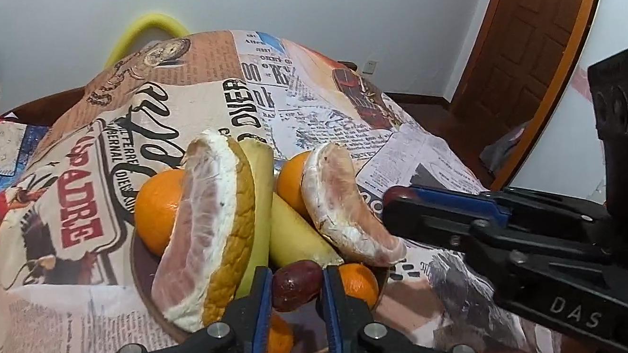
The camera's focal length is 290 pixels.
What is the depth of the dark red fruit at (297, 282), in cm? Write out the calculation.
Actual size ≈ 2.0 cm
Edges: (297, 261), (297, 309)
Size in pixels = 309 − 261 = 48 px
Depth = focal length × actual size ÷ size in pixels = 290 × 2.0 ÷ 48 = 12.1 cm
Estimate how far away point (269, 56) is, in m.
0.517
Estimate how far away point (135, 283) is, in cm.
16.5
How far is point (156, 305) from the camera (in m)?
0.157
